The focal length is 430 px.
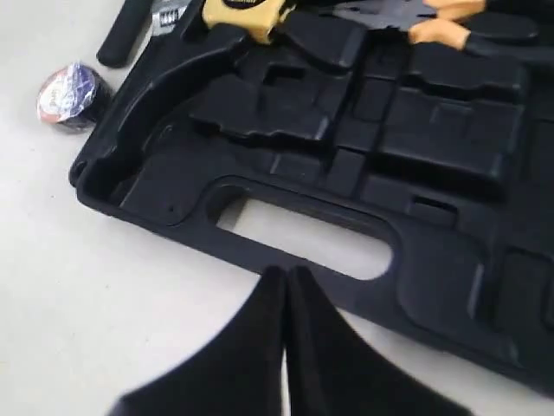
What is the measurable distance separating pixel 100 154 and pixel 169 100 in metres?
0.056

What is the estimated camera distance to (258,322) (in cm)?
8.4

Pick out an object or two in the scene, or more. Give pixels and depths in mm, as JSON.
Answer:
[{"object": "wrench handle", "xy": [125, 35], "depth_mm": 334}, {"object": "toolbox", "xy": [433, 130], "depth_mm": 210}, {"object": "tape roll", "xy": [70, 96], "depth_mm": 306}]

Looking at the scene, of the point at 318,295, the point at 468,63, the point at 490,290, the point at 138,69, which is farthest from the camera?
the point at 138,69

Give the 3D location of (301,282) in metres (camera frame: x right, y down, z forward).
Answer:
(0.006, 0.022, 0.103)

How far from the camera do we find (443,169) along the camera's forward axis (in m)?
0.199

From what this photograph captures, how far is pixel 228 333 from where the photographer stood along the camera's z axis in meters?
0.080

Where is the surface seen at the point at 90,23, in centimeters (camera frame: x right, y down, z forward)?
(-15.9, -14.3, 36.9)

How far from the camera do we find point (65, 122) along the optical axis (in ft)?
0.984

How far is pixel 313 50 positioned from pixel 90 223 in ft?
0.571

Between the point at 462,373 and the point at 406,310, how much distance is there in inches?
1.54

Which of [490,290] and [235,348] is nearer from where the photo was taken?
[235,348]

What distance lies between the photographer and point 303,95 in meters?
0.246

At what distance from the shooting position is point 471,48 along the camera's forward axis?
0.227 meters

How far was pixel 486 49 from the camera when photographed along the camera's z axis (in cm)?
22.5

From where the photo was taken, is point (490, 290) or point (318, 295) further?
point (490, 290)

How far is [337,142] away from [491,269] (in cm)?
9.6

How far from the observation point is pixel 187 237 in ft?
0.699
